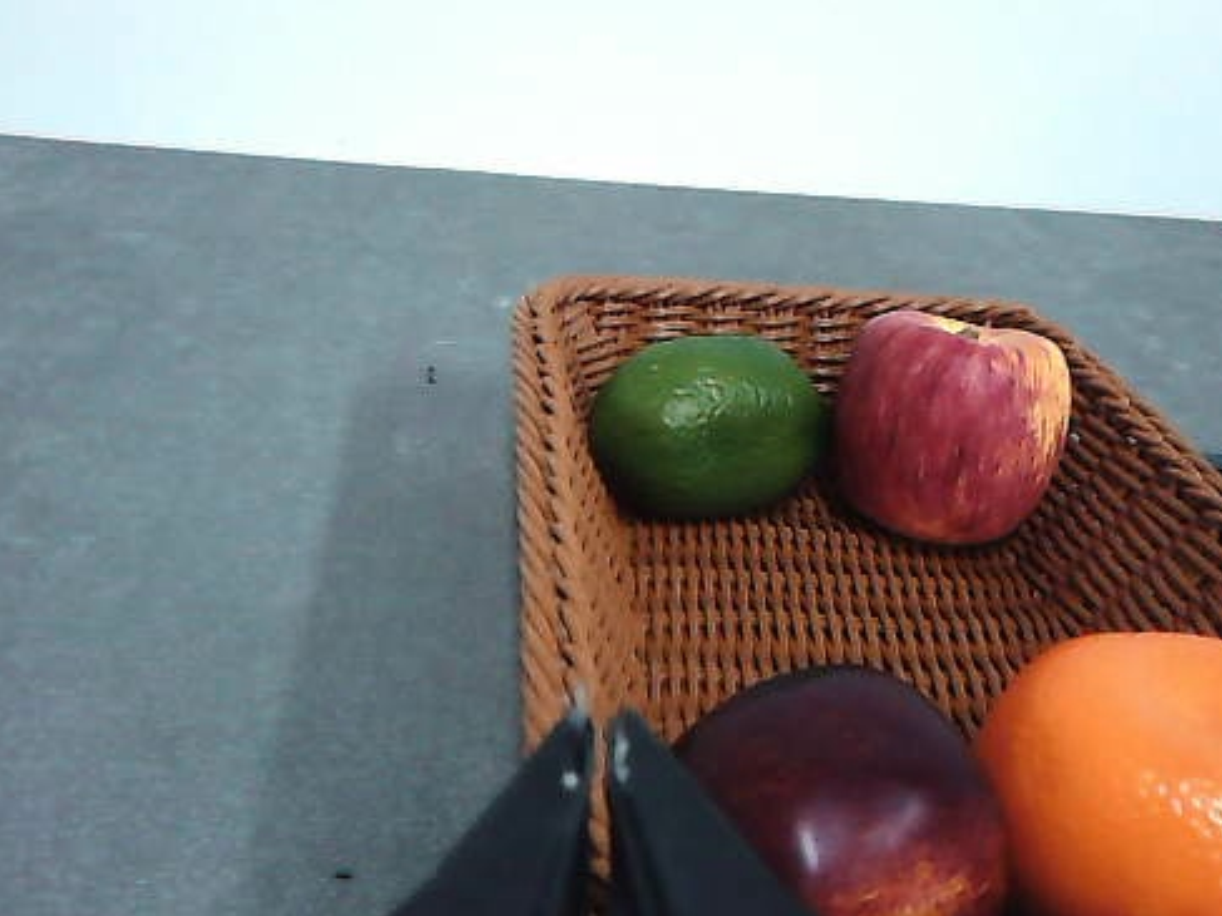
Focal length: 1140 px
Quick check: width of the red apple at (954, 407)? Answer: Around 6.7 centimeters, I'd say.
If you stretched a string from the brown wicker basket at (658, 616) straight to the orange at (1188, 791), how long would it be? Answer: I'd say 15.1 centimeters.
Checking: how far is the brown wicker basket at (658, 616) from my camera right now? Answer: Looks like 32.8 centimeters.
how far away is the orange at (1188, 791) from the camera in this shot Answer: Looks like 20.9 centimeters.
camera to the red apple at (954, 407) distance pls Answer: 33.4 centimeters from the camera.
